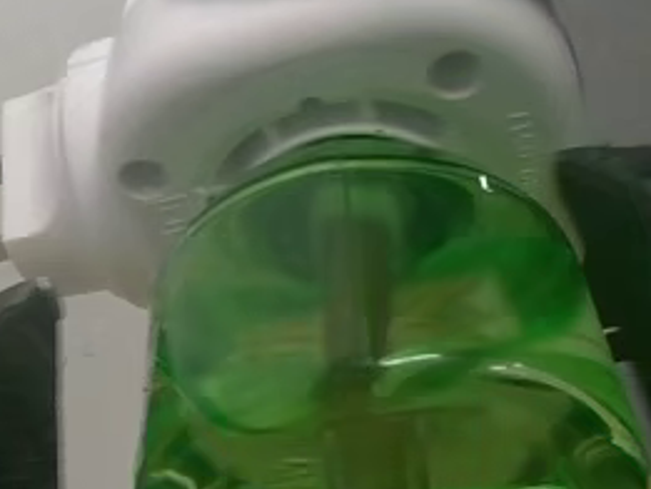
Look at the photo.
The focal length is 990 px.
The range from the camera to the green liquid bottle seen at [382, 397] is 96 mm.
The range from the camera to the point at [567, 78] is 107 mm.
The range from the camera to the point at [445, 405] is 97 mm.
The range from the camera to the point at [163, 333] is 103 mm.
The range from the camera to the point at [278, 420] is 96 mm.
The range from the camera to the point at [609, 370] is 101 mm.
